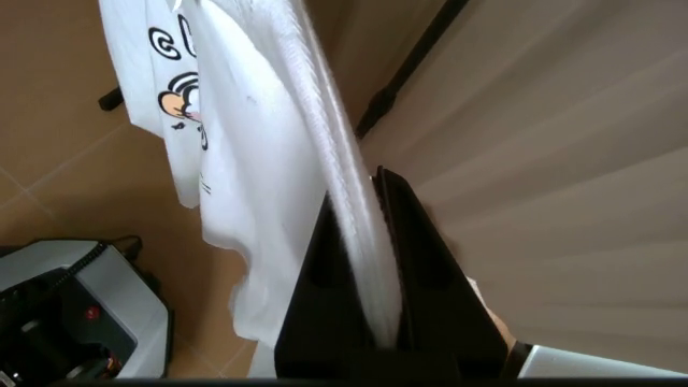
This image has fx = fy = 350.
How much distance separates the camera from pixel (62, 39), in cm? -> Its depth is about 122.8 centimeters.
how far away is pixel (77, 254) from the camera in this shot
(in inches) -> 32.3 inches, roughly.
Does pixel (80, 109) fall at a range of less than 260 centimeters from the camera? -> Yes.
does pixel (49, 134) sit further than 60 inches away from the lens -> No.
